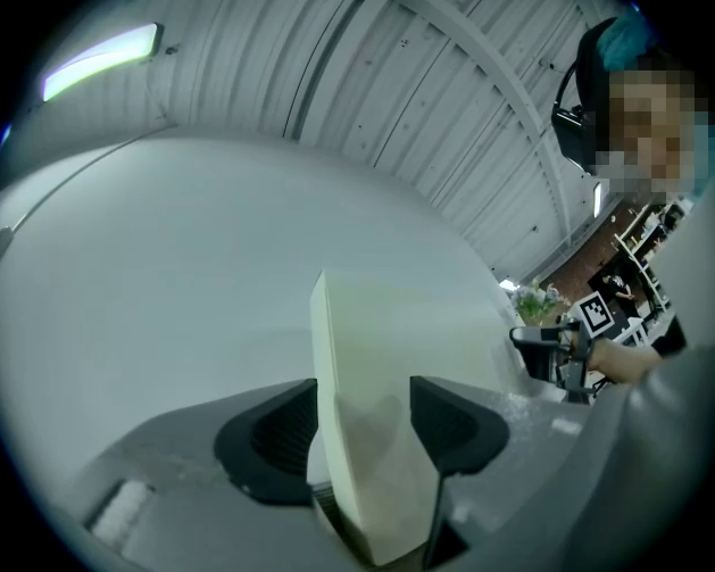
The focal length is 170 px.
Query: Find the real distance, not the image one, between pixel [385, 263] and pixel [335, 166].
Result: 73.7 cm
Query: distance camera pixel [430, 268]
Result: 47.9 cm
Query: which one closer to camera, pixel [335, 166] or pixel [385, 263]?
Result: Pixel [385, 263]
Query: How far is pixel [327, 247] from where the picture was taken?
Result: 34.9 cm
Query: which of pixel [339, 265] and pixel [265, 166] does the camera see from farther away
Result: Pixel [265, 166]
